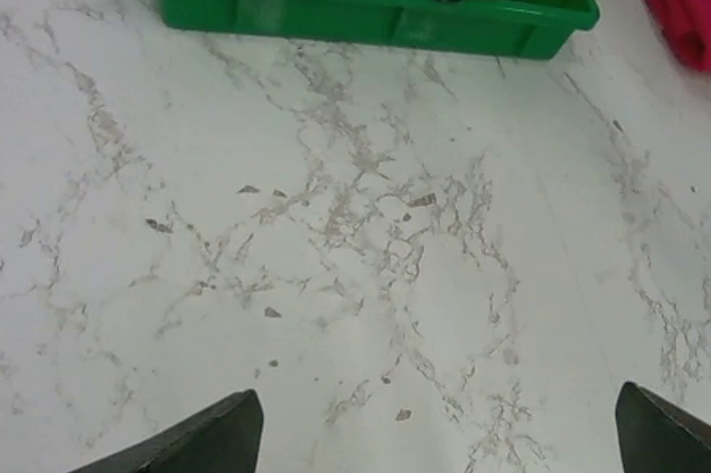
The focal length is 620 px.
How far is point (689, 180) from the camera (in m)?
0.596
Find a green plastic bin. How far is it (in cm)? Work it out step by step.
Location: (527, 23)
Opposite edges: (161, 1), (594, 1)
Size in pixels = 594 - 161 = 433 px
Real size: about 35.4 cm
Depth = focal length * real size / size in pixels = 620 * 35.4 / 433 = 50.7 cm
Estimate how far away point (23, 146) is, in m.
0.373
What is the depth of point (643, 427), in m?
0.131
